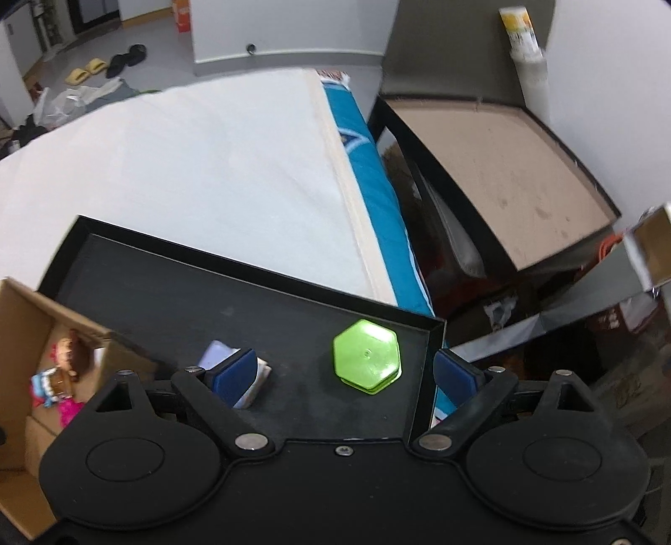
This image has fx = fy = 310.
(1) Distance from the spot at pixel <596, 176> to the black tray at <176, 294>? Answer in centimeters.
Solution: Looks like 77.5 centimetres.
(2) depth check: the spot at pixel <221, 39> vs the black tray at <176, 294>, which is farther
Solution: The spot at pixel <221, 39> is further away.
(3) Less than 64 centimetres between the lens and the spot at pixel <329, 271>? Return a boolean.
Solution: true
(4) please estimate depth for the spot at pixel <251, 174>
Answer in centimeters.
Solution: Roughly 34.6 centimetres from the viewpoint.
(5) Camera distance of the spot at pixel <211, 244>? Answer in centimeters.
Solution: Roughly 30.5 centimetres from the viewpoint.
(6) what is distance of the spot at pixel <240, 302> to the camera
Answer in centimeters.
Solution: Its depth is about 28.0 centimetres.
(7) From the camera, how far is the spot at pixel <520, 257>? Answer in centimeters.
Solution: It's about 36.3 centimetres away.
